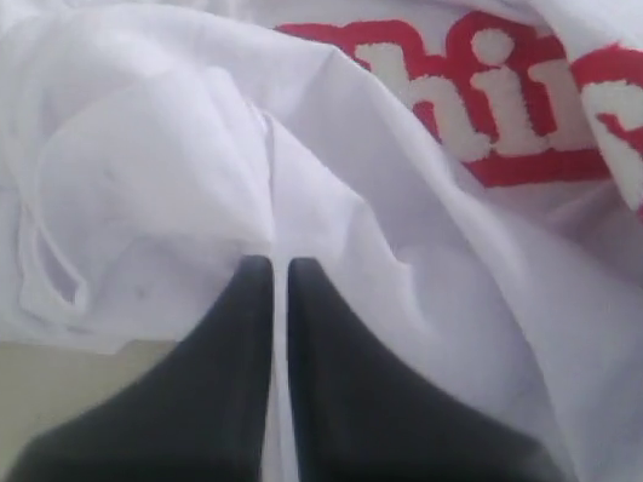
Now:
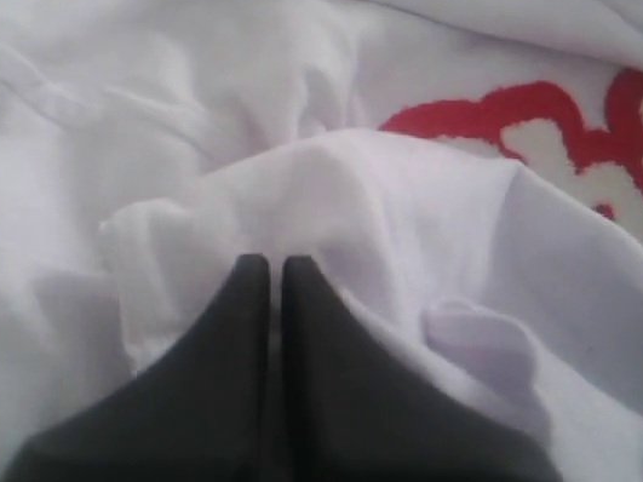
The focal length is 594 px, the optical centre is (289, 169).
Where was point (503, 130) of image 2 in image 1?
[357, 46]
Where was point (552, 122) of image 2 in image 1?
[397, 46]
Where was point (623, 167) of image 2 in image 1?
[450, 80]
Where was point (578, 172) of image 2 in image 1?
[410, 79]
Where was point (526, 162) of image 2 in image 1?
[372, 67]
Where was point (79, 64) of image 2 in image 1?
out of view
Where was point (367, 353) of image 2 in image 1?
on the gripper
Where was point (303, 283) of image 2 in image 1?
on the gripper
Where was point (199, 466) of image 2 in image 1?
on the gripper
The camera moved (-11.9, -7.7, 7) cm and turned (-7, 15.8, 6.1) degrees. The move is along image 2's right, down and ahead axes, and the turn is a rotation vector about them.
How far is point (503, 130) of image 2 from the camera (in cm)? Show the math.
Same point in image 1: (357, 46)
Lens distortion: small
With the camera's turn undone = (357, 46) rotated by (7, -15.8, -6.1) degrees = (173, -32)
Parallax in x = 173 − 503 = -330 px
Pixels from centre = 173 − 289 = -116 px
Depth = (focal length × move right − pixels from centre × move ahead) ÷ parallax = (594 × (-11.9) − (-116) × 7) ÷ (-330) = (-7068.6 − (-812)) ÷ (-330) = -6256.6 ÷ (-330) = 19.0 cm
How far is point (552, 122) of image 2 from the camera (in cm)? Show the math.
Same point in image 1: (397, 46)
Lens distortion: small
With the camera's turn undone = (397, 46) rotated by (7, -15.8, -6.1) degrees = (215, -33)
Parallax in x = 215 − 552 = -337 px
Pixels from centre = 215 − 289 = -74 px
Depth = (focal length × move right − pixels from centre × move ahead) ÷ parallax = (594 × (-11.9) − (-74) × 7) ÷ (-337) = (-7068.6 − (-518)) ÷ (-337) = -6550.6 ÷ (-337) = 19.4 cm
